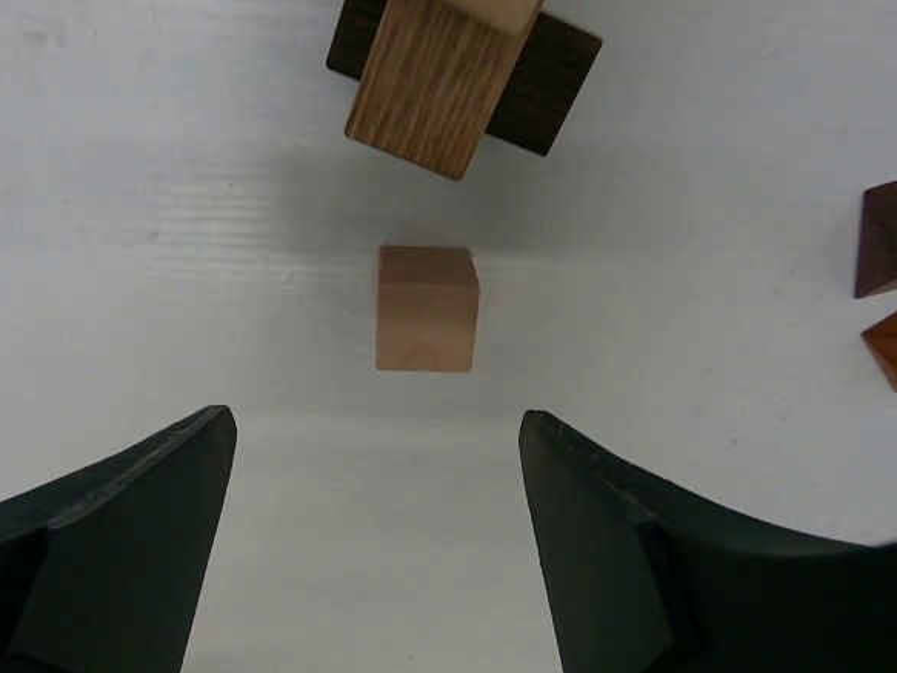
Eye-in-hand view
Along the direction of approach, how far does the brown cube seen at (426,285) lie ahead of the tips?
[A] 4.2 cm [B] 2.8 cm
A
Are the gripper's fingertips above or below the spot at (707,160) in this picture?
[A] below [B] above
A
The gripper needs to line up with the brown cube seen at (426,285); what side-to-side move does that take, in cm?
1.3 cm to the right
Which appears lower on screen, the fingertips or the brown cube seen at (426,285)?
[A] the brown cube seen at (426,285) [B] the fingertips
B
